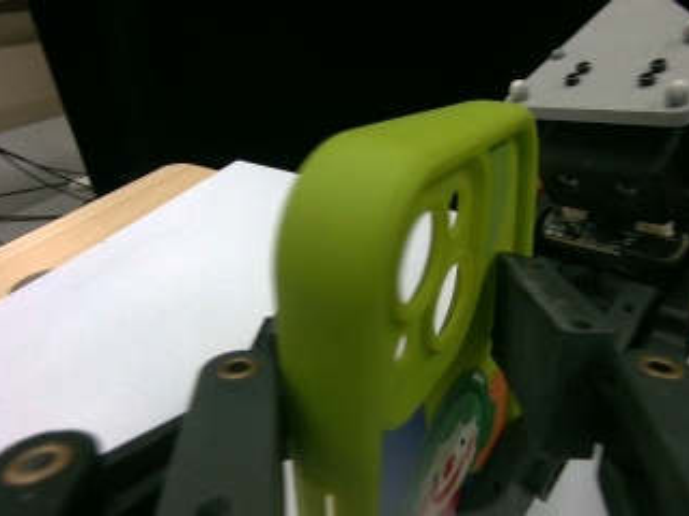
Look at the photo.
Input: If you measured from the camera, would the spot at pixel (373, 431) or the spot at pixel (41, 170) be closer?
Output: The spot at pixel (373, 431).
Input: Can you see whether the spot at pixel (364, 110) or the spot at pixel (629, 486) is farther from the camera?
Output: The spot at pixel (364, 110).
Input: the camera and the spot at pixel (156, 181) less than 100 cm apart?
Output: Yes.
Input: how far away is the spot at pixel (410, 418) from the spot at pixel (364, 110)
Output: Approx. 109.0 cm.
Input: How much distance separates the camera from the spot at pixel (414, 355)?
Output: Approx. 8.0 cm.
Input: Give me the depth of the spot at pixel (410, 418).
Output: Approx. 8.3 cm.
